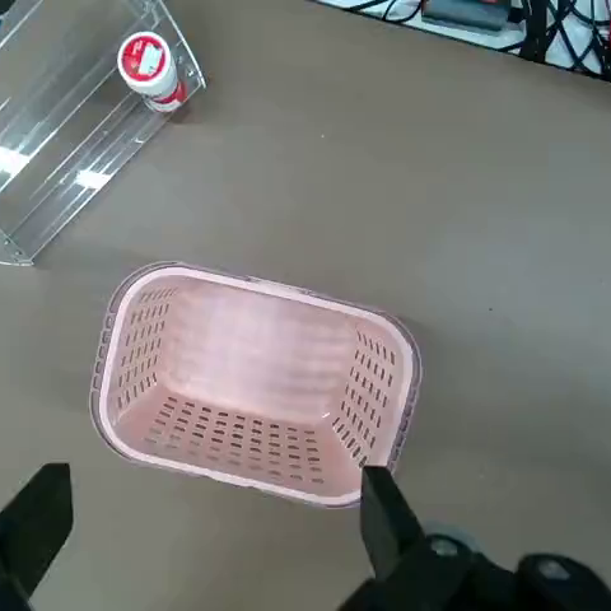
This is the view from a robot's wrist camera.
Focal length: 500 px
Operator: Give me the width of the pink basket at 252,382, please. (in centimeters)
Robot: 20.1 cm.
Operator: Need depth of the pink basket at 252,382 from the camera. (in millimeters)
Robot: 637 mm.
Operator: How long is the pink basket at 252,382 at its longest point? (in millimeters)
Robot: 299 mm.
